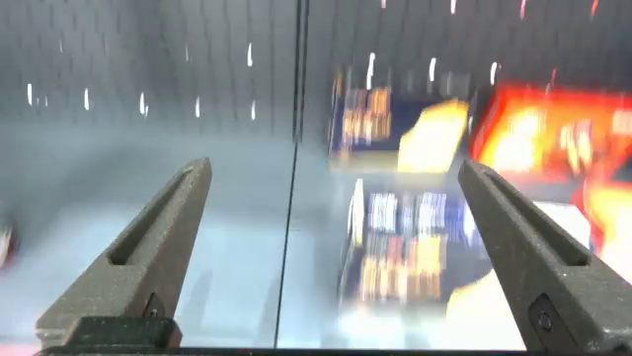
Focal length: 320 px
Depth-wise, which is further back, the point at (438, 57) or the point at (208, 246)? Use a full sentence.
=> From the camera's viewpoint, the farther of the point at (438, 57) and the point at (208, 246) is the point at (438, 57).
Depth-wise, which is further back, the point at (337, 268) or the point at (508, 47)? Use a full sentence.
=> From the camera's viewpoint, the farther of the point at (337, 268) and the point at (508, 47) is the point at (508, 47).
Depth-wise, which is further back, the point at (124, 30) or the point at (308, 261)? Use a full sentence.
=> From the camera's viewpoint, the farther of the point at (124, 30) and the point at (308, 261) is the point at (124, 30).
Say the depth of the point at (152, 157). Use a full sentence.
=> Along the camera's viewing axis, the point at (152, 157) is 15.5 in out.
